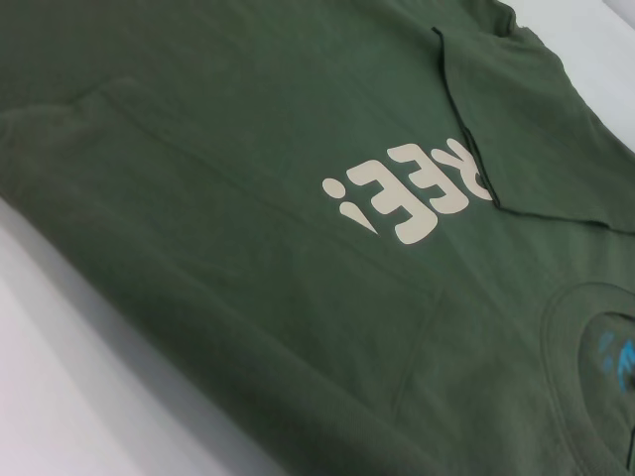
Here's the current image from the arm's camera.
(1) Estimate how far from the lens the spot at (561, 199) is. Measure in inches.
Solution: around 16.1 inches
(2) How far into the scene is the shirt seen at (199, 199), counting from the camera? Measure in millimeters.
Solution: around 268 millimeters
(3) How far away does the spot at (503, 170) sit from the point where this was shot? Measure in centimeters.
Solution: around 40.0 centimeters
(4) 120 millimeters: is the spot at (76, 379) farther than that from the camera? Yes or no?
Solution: yes
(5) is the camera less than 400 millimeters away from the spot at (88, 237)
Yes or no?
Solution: yes
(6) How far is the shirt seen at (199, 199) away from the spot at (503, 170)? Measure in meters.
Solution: around 0.221 meters
